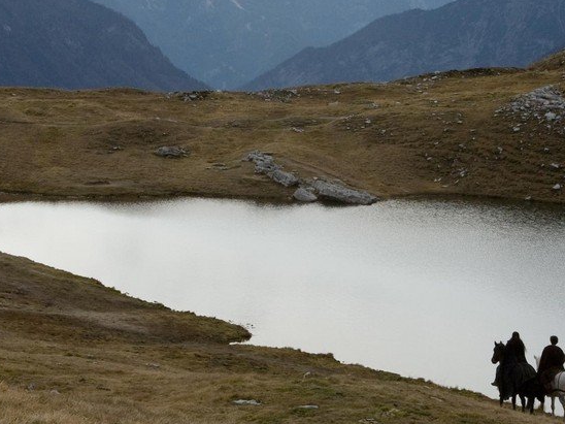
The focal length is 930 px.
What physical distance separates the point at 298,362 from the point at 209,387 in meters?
12.1

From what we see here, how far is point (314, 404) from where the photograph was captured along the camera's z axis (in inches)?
1325

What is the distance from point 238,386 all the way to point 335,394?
368 cm

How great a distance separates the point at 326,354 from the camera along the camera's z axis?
5220 cm

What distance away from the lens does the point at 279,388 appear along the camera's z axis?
35.8 meters

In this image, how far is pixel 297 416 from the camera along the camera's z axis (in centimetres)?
3224

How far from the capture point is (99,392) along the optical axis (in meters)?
32.2

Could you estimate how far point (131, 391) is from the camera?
33.8 m

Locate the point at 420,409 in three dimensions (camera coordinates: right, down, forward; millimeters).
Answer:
(4967, 7012, 34206)

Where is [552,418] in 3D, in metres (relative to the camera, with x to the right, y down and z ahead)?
(10.85, 8.22, 38.18)

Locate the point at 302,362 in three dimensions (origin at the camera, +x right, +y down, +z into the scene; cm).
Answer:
(104, 746, 4759)

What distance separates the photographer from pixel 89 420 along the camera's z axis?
76.3 ft

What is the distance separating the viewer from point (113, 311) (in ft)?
184

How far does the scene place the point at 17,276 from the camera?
193ft
